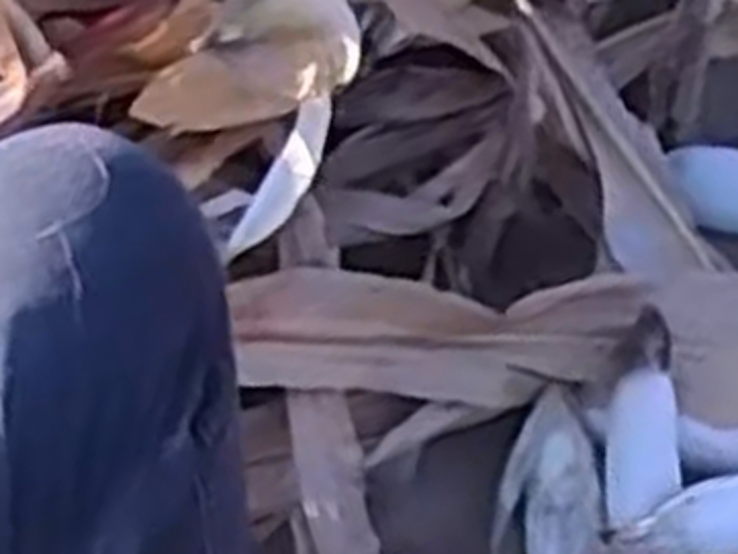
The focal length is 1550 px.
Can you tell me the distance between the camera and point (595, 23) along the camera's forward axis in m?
1.168

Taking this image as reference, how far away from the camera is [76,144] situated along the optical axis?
618 mm

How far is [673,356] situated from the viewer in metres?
1.101

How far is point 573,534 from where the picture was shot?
1030 mm

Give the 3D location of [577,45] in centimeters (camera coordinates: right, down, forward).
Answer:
(15.0, -16.6, 116.2)

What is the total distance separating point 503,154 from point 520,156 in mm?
13

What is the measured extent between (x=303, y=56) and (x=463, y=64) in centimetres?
30.0

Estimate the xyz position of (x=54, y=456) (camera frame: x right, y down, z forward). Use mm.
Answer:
(-119, 68, 576)

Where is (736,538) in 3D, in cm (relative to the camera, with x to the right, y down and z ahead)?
(23.5, 16.8, 100.9)

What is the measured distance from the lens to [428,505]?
3.455 feet

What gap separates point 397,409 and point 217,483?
1.161 feet

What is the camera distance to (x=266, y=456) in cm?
103.1

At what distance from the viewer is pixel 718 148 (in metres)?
1.229

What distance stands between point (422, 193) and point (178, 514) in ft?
1.497

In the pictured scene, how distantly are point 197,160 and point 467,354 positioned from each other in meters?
0.225

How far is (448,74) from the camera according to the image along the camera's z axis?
1163mm

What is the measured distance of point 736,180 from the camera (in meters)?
1.217

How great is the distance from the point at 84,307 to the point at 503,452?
54.2cm
